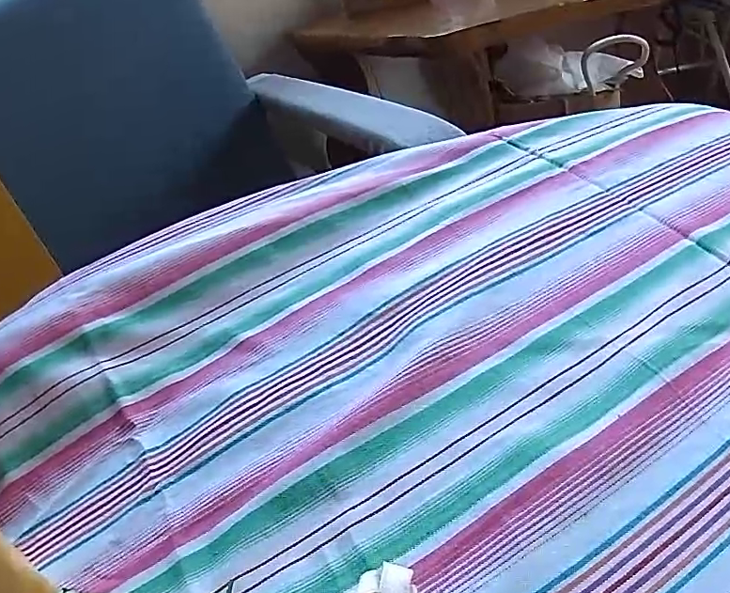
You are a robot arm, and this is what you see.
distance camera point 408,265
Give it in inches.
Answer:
The camera is 13.7 inches from point 408,265.
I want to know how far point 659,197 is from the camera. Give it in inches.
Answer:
Close to 13.6 inches.
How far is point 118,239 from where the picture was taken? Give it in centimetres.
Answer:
79.0 centimetres or so.
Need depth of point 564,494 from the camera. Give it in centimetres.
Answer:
20.5 centimetres or so.
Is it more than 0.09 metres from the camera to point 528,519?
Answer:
Yes
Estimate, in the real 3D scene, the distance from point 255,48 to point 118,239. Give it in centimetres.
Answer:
Roughly 53.0 centimetres in a straight line.
